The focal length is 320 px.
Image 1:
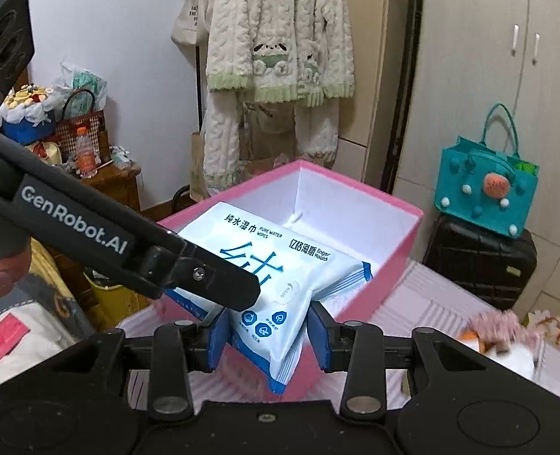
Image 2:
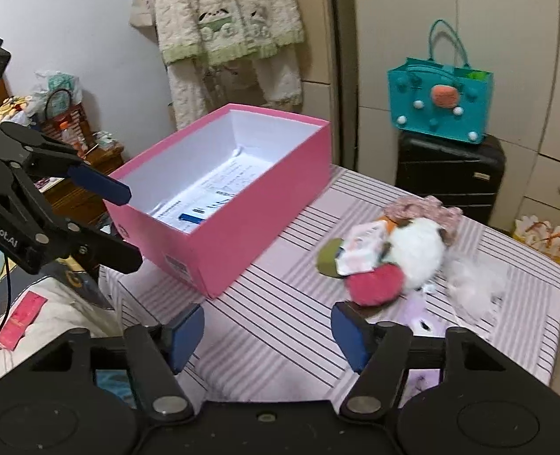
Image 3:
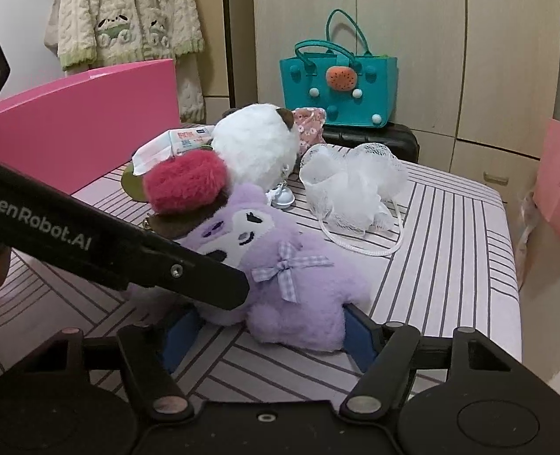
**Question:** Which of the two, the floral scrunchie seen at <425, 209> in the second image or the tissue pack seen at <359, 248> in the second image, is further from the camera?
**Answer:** the floral scrunchie

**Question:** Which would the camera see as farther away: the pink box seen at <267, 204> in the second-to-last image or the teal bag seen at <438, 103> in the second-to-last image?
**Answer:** the teal bag

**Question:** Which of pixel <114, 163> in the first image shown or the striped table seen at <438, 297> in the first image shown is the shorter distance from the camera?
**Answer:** the striped table seen at <438, 297> in the first image shown

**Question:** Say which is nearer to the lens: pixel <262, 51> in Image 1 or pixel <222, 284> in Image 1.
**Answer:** pixel <222, 284> in Image 1

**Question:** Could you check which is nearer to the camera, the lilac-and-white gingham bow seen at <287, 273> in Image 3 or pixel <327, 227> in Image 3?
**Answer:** the lilac-and-white gingham bow seen at <287, 273> in Image 3

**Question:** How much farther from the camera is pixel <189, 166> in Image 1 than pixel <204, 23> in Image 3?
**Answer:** 0.538 m

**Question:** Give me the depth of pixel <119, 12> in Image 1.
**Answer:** 1.022 m

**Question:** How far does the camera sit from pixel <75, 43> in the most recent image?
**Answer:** 0.745 m

